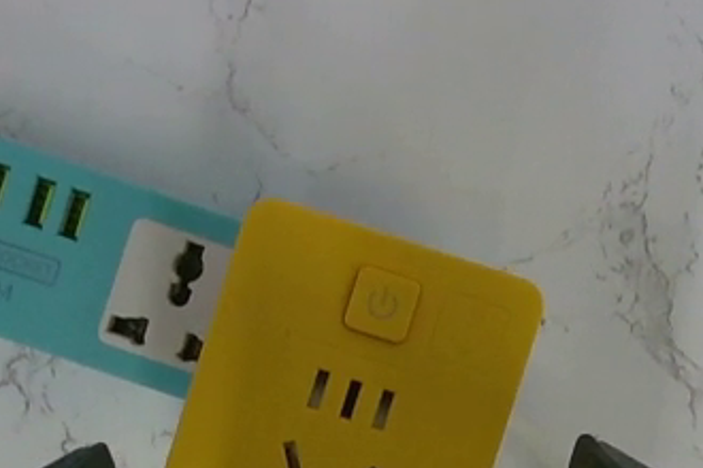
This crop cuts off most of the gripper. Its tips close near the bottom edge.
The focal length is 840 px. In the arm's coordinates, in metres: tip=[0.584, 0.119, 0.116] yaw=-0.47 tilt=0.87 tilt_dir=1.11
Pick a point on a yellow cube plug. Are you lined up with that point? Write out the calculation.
Yellow cube plug: at (354, 383)
Where the gripper would land if lowered straight down: (340, 457)
Gap right in the image: about 0.003 m
Gap up in the image: about 0.014 m
Image right, in the arm's axes = (cos(yaw), sin(yaw)) = (cos(-0.47), sin(-0.47)) = (0.892, -0.453)
Image up, in the arm's axes = (-sin(yaw), cos(yaw)) = (0.453, 0.892)
Move = gap right * image right + gap up * image up = 0.003 * (0.892, -0.453) + 0.014 * (0.453, 0.892) = (0.009, 0.011) m
Goal = tip + move = (0.584, 0.119) + (0.009, 0.011) = (0.593, 0.130) m
Length of the move = sqrt(0.009^2 + 0.011^2) = 0.014 m
Lined up (within 0.02 m)? 0.014 < 0.02, so yes
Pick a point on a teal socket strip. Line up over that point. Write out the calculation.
Teal socket strip: at (7, 239)
Where the gripper would land if lowered straight down: (340, 457)
Gap right in the image: about -0.084 m
Gap up in the image: about 0.049 m
Image right, in the arm's axes = (cos(yaw), sin(yaw)) = (cos(-0.47), sin(-0.47)) = (0.892, -0.453)
Image up, in the arm's axes = (-sin(yaw), cos(yaw)) = (0.453, 0.892)
Move = gap right * image right + gap up * image up = -0.084 * (0.892, -0.453) + 0.049 * (0.453, 0.892) = (-0.053, 0.082) m
Goal = tip + move = (0.584, 0.119) + (-0.053, 0.082) = (0.531, 0.201) m
Length of the move = sqrt((-0.053)^2 + 0.082^2) = 0.098 m
Lined up already (within 0.02 m)? 0.098 >= 0.02, so no
